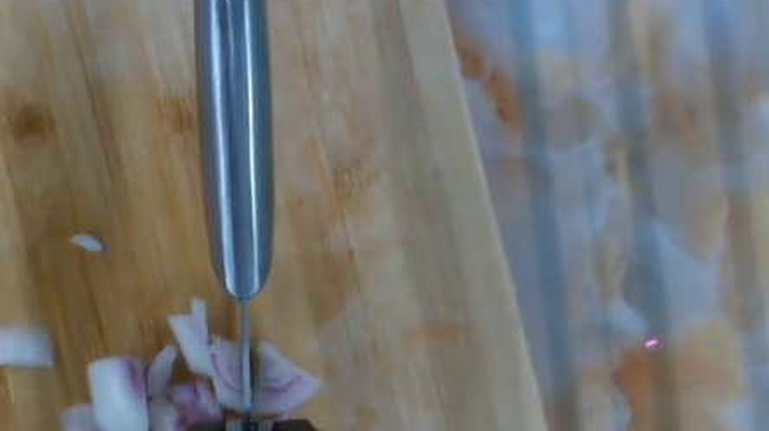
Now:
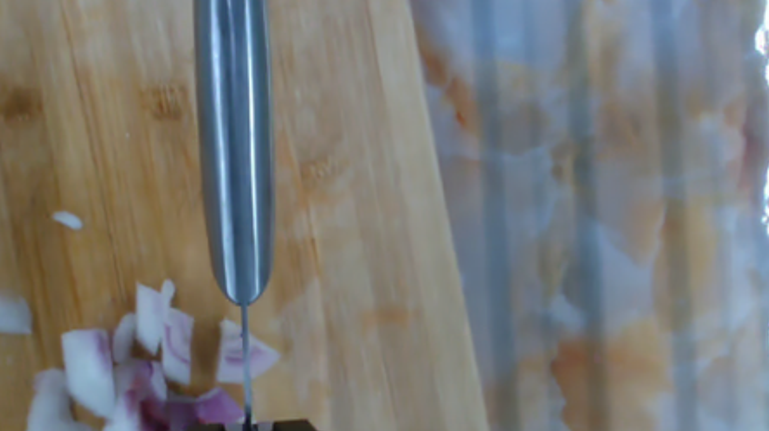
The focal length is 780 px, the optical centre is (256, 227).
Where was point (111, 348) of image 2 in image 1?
[146, 380]
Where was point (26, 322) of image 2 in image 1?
[48, 354]
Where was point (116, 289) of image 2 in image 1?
[142, 314]
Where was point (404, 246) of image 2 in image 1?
[449, 255]
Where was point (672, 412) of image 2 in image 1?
[746, 420]
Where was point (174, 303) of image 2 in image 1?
[211, 328]
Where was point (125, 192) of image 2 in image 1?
[146, 211]
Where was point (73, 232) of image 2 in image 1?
[93, 255]
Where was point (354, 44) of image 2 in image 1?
[385, 39]
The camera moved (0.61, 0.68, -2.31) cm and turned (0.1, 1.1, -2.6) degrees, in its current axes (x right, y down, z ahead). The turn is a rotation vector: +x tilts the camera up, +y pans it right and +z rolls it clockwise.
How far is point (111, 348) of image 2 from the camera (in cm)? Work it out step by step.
In image 1: (146, 380)
Lens distortion: small
With the camera's turn undone = (146, 380) rotated by (-0.1, -1.1, 2.6) degrees = (124, 376)
Disparity in y = 376 - 348 = 28 px
Pixels from centre = 376 - 227 = 149 px
Depth = (focal length · move down - pixels from centre · move ahead) / disparity = (780 · 0.68 - 149 · (-2.31)) / 28 = (530.4 - (-344.19)) / 28 = 874.59 / 28 = 31.2 cm
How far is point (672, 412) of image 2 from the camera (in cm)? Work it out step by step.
In image 1: (746, 420)
Lens distortion: small
With the camera's turn undone = (746, 420) rotated by (-0.1, -1.1, 2.6) degrees = (716, 441)
Disparity in x = 716 - 672 = 44 px
Pixels from centre = 716 - 256 = 460 px
Depth = (focal length · move right - pixels from centre · move ahead) / disparity = (780 · 0.61 - 460 · (-2.31)) / 44 = (475.8 - (-1062.6)) / 44 = 1538.4 / 44 = 35.0 cm
